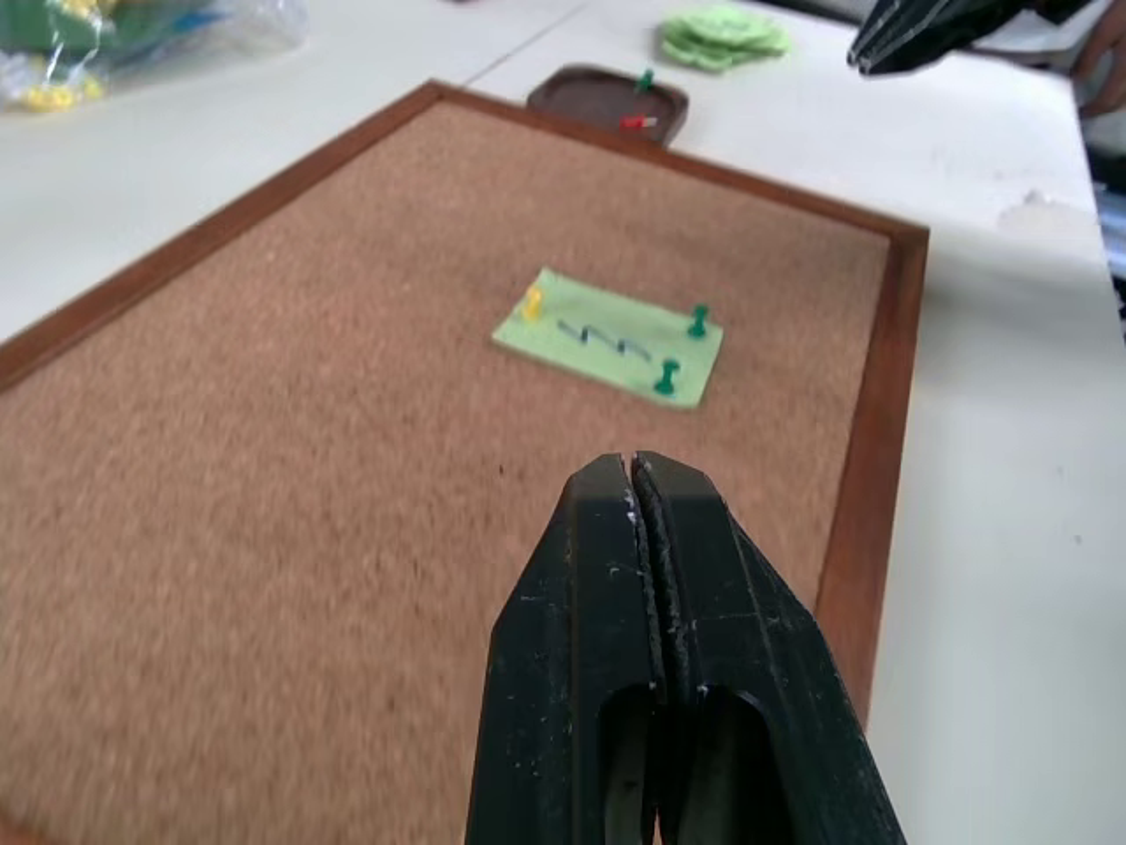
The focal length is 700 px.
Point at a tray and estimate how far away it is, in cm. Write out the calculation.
Position in the image: (613, 102)
Opposite edges: (543, 82), (682, 120)
Size in the image = sqrt((682 - 543)**2 + (120 - 82)**2) = 144 px
Actual size ~ 9.0 cm
Depth = focal length * actual size / size in the image = 700 * 9.0 / 144 = 43.8 cm
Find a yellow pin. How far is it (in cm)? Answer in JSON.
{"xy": [533, 301], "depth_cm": 27.9}
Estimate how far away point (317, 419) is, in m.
0.229
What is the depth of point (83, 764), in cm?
15.5
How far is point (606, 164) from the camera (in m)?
0.368
